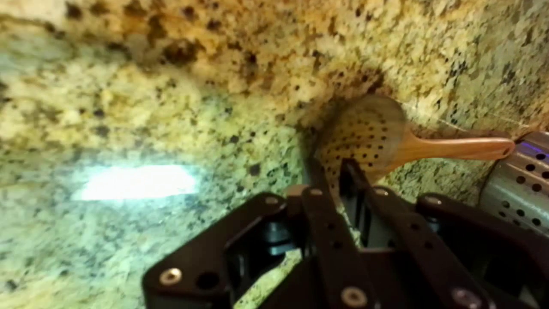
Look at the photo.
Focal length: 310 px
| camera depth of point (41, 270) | 16 cm |
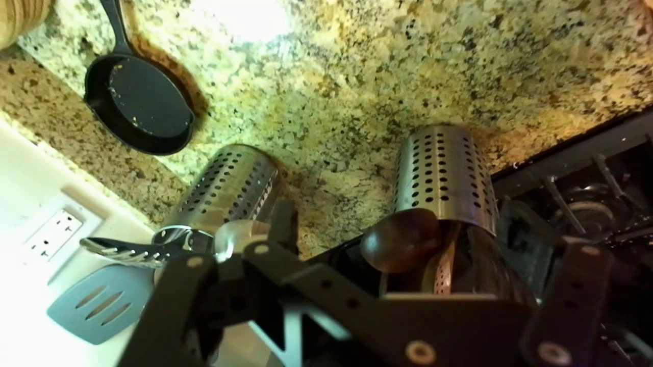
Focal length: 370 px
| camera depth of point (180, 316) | 9 cm |
